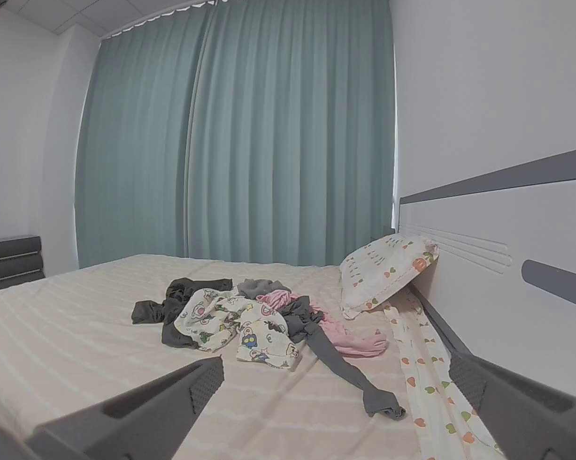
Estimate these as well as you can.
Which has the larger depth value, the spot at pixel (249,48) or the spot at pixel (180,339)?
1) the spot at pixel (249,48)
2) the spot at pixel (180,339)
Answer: 1
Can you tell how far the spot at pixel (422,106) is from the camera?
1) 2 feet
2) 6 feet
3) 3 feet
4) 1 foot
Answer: 3
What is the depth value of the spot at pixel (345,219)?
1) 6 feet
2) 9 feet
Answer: 1
